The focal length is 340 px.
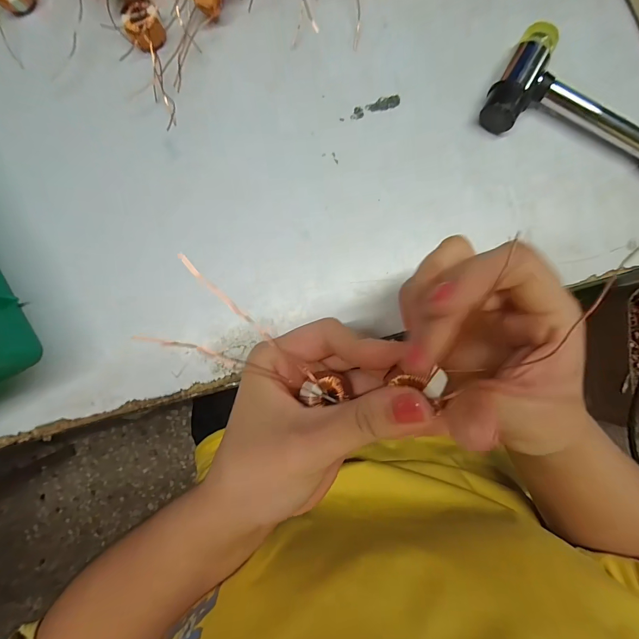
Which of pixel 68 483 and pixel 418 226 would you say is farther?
pixel 68 483

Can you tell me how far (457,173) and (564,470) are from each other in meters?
0.190

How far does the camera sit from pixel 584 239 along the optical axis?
0.218 metres

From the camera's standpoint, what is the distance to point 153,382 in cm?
22.3

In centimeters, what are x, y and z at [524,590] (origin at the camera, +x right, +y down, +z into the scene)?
(10.2, 13.5, 16.8)

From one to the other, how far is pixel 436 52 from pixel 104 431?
3.561ft

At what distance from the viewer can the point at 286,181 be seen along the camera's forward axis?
0.751 ft

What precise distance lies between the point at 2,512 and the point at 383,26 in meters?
1.378

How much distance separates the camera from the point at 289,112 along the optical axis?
9.01 inches

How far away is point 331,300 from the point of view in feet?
0.736

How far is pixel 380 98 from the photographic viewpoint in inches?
8.88

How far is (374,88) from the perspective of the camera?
0.226 metres

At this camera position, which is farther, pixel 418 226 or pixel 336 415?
pixel 418 226

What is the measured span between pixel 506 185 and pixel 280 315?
0.170 m

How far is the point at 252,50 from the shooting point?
22.9 centimetres

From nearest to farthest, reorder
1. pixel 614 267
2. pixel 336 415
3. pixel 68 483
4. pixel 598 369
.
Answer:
pixel 336 415
pixel 614 267
pixel 598 369
pixel 68 483

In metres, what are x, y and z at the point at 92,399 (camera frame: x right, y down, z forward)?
(-0.147, 0.051, 0.223)

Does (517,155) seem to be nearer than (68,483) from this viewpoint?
Yes

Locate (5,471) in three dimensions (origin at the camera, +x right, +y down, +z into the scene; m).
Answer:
(-1.007, 0.486, 1.109)

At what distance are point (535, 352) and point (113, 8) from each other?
1.046 feet

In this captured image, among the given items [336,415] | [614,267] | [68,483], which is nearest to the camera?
[336,415]

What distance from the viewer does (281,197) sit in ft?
0.754

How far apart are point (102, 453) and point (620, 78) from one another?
3.891 feet
